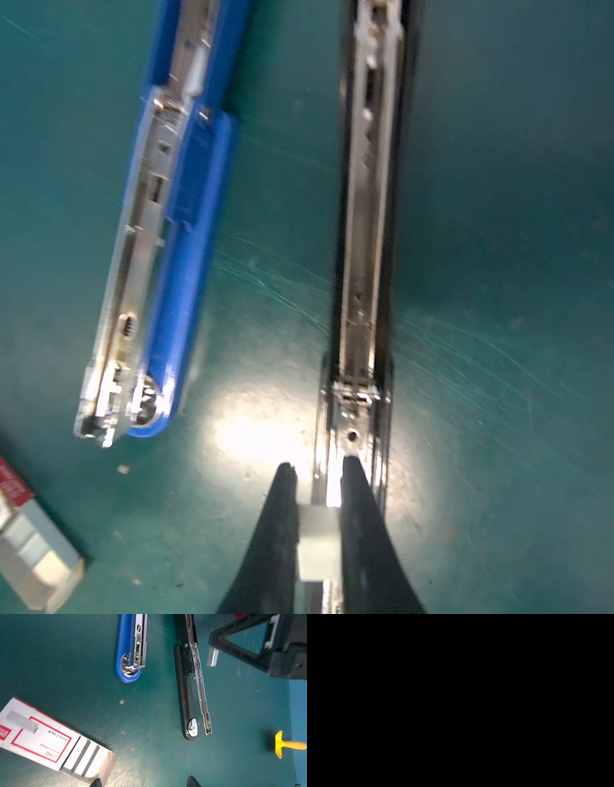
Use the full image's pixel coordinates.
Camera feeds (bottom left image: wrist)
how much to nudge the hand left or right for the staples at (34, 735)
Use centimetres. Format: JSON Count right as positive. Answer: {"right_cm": -10.2}
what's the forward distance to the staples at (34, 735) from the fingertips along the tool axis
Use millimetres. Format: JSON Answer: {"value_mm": 51}
